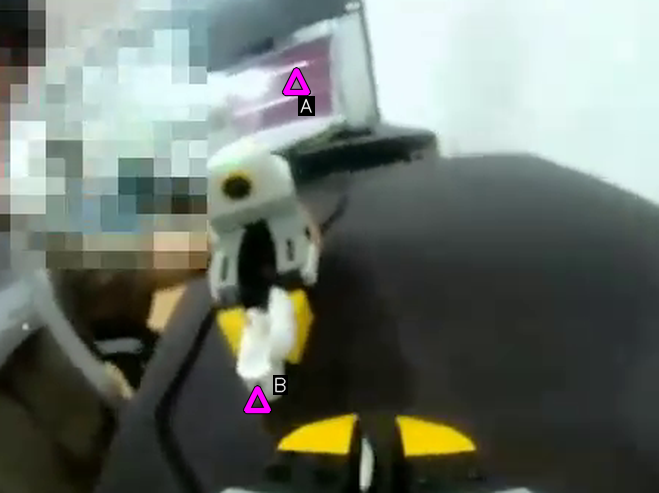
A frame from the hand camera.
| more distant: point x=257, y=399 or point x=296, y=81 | Point x=296, y=81 |
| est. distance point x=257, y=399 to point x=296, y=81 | 74.3 cm |
